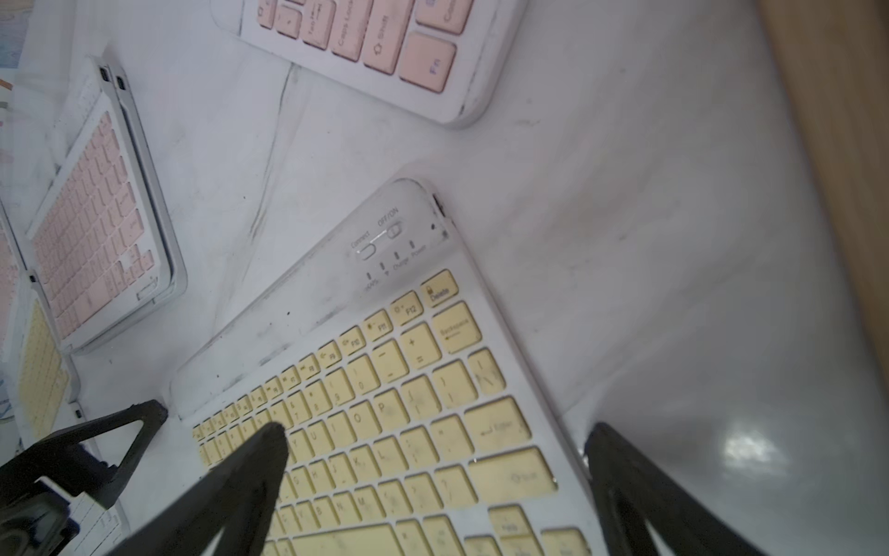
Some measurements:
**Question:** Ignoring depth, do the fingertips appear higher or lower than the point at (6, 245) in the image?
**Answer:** The fingertips are lower in the image.

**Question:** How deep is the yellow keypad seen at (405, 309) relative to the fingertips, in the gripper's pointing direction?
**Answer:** 1.7 in in the pointing direction.

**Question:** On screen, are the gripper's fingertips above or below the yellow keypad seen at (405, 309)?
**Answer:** The gripper's fingertips appear below the yellow keypad seen at (405, 309) in the picture.

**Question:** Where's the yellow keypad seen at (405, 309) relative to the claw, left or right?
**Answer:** left

